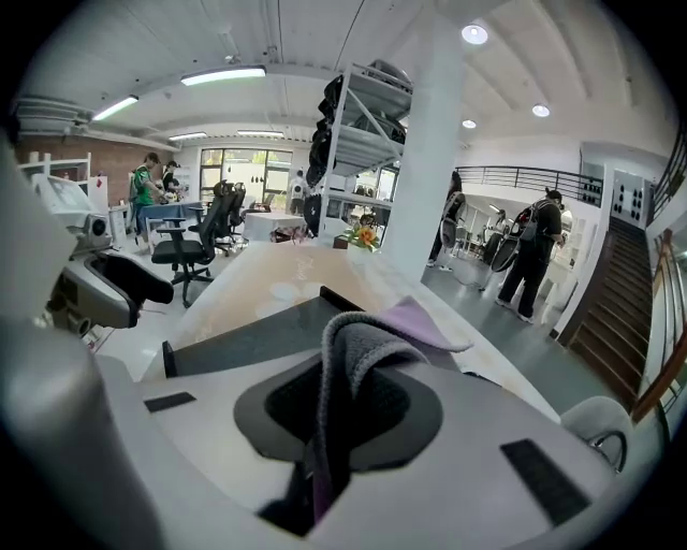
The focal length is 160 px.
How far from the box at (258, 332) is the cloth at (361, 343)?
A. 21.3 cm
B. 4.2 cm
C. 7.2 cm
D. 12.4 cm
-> D.
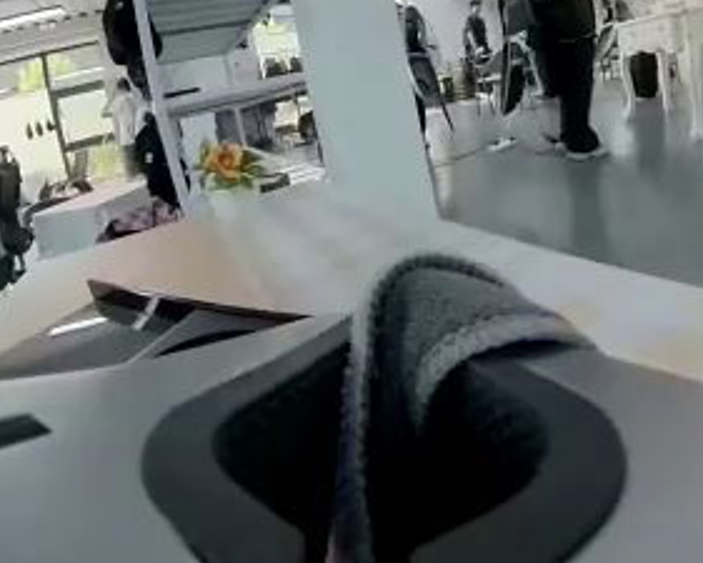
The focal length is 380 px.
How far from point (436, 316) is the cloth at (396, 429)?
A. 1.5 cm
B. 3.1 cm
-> B.
